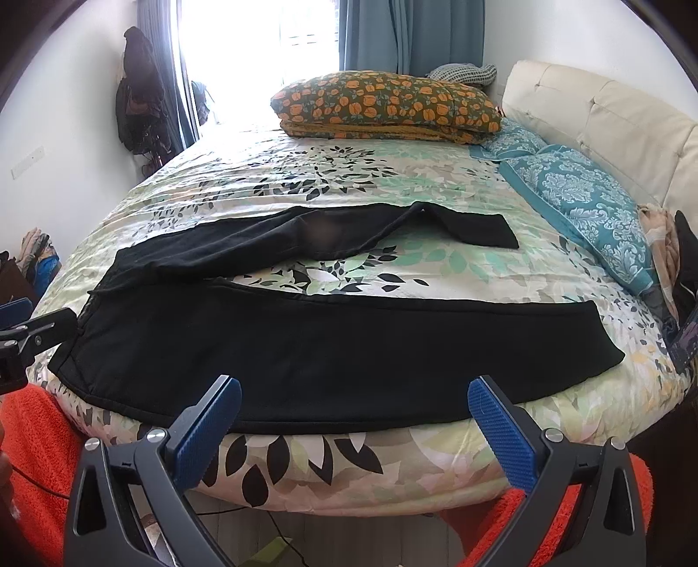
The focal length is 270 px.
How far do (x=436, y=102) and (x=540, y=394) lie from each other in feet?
3.453

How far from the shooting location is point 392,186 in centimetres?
64.9

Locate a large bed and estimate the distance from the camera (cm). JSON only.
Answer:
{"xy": [392, 475], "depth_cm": 21.1}

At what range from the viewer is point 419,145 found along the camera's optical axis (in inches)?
35.60

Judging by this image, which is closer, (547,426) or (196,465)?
(196,465)

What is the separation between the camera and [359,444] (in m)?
0.229

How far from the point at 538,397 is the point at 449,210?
1.321 feet

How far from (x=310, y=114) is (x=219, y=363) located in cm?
99.0

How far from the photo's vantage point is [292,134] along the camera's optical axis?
100.2 cm

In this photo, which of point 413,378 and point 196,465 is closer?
point 196,465

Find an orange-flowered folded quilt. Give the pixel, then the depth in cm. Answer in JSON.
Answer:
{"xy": [384, 107], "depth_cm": 83.8}

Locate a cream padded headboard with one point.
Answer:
(611, 117)

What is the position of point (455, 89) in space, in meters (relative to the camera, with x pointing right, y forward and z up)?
(0.427, 0.802, 0.878)

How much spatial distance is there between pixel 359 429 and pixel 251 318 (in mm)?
189

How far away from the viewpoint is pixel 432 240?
469mm

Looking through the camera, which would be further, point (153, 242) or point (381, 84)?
point (381, 84)

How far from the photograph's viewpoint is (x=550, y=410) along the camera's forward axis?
23.0cm

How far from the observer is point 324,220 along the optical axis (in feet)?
1.647

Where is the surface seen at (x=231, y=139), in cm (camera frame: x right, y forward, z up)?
(-62.0, 108.9, 81.6)

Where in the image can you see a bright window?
(258, 57)

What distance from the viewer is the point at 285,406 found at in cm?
24.8
